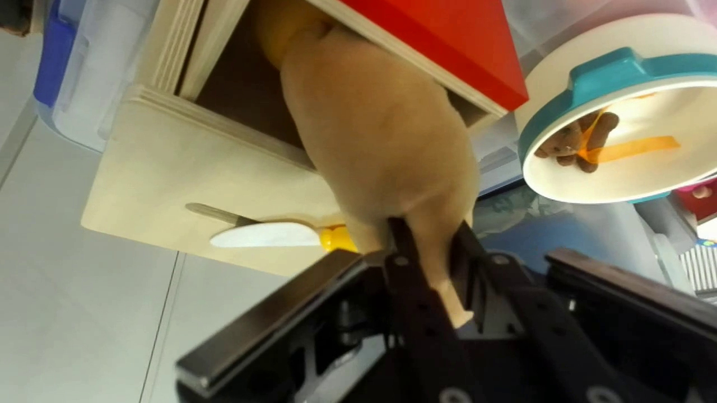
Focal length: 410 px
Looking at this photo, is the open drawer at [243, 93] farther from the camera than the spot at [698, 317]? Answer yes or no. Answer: yes
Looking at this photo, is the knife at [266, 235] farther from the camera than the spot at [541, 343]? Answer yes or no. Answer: yes
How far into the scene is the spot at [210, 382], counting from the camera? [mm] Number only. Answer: 80
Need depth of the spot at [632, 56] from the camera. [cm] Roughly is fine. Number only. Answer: 20
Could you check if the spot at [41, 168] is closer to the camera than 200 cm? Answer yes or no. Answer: yes
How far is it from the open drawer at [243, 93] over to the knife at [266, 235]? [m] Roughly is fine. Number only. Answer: 0.08
